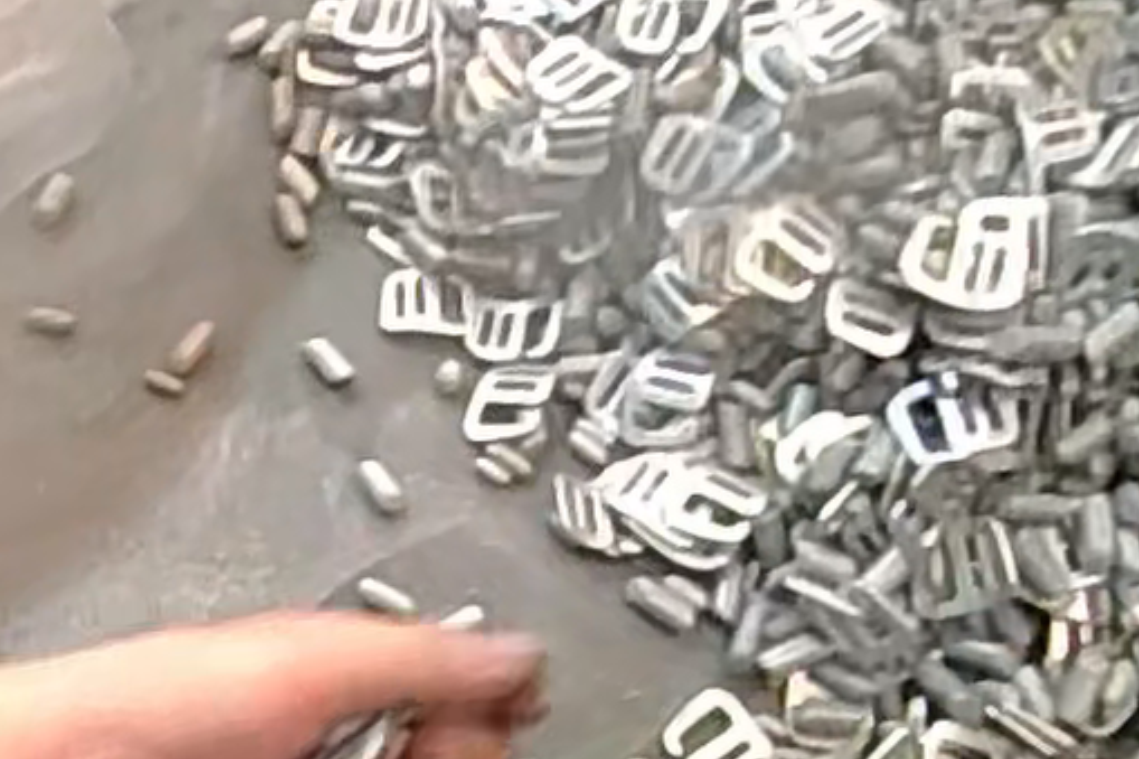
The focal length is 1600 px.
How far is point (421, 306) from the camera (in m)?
0.536
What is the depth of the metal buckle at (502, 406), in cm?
51.3
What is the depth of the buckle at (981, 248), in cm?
45.0
